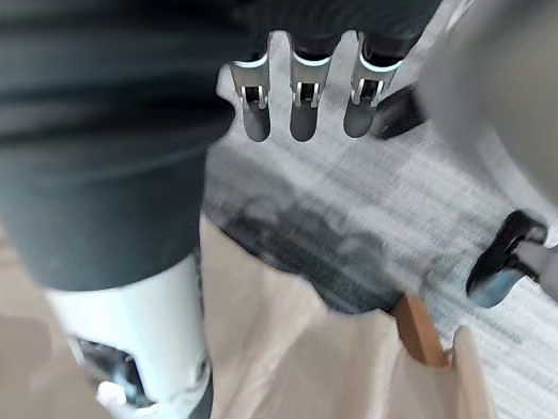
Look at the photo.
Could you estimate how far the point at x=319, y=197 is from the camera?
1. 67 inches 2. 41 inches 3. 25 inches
3
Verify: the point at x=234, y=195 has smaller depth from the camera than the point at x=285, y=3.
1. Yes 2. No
2
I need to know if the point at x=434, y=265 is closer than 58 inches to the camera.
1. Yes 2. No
1
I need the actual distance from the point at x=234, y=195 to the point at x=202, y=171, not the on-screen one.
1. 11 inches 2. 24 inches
2
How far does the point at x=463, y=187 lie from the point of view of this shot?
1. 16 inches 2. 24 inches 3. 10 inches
2
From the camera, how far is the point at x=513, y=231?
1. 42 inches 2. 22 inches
2
